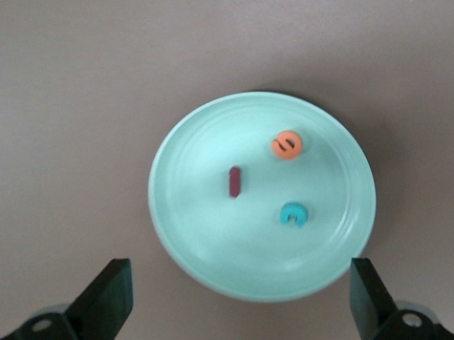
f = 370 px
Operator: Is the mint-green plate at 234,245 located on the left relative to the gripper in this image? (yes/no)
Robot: yes
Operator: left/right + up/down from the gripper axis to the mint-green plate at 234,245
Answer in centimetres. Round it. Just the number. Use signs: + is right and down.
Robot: -2, 7
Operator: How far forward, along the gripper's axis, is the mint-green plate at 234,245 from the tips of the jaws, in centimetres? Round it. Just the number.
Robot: 18
